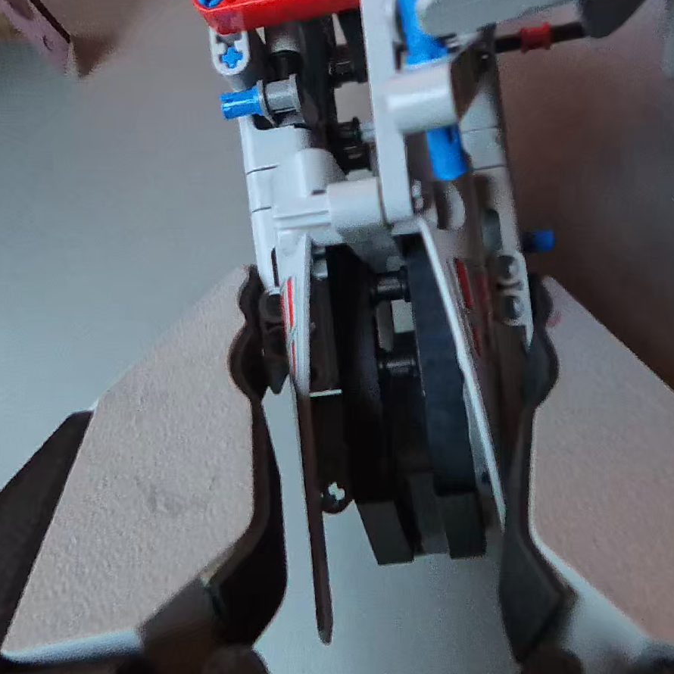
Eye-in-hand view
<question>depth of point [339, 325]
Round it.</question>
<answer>It's roughly 0.12 m from the lens.</answer>
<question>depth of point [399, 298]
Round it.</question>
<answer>It's roughly 0.12 m from the lens.</answer>
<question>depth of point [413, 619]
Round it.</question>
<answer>It's roughly 0.17 m from the lens.</answer>
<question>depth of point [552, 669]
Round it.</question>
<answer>It's roughly 0.06 m from the lens.</answer>
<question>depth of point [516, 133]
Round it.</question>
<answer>It's roughly 0.20 m from the lens.</answer>
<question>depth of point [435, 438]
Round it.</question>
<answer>It's roughly 0.11 m from the lens.</answer>
